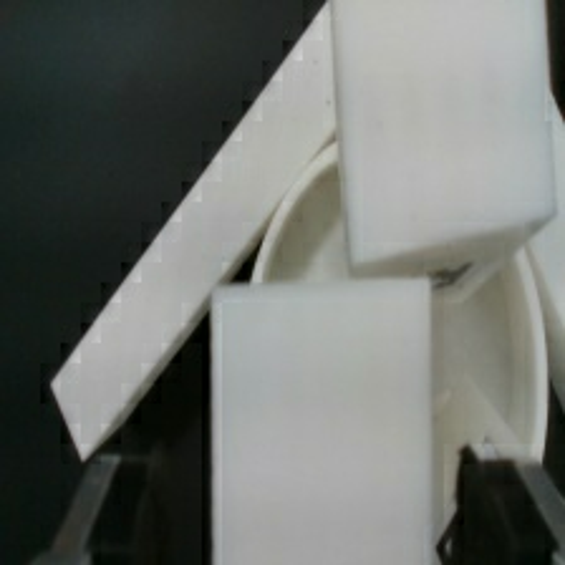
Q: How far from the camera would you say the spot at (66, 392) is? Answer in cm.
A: 14.6 centimeters
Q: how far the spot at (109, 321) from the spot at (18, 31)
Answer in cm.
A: 9.5 centimeters
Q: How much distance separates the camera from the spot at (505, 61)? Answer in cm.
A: 6.8 centimeters
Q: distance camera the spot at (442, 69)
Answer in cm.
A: 6.9 centimeters
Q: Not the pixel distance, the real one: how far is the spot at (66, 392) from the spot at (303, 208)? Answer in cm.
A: 9.4 centimeters
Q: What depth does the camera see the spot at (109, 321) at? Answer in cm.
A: 14.3 centimeters
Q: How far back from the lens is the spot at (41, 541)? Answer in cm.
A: 18.4 centimeters
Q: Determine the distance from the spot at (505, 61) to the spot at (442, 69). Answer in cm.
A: 1.0 centimeters
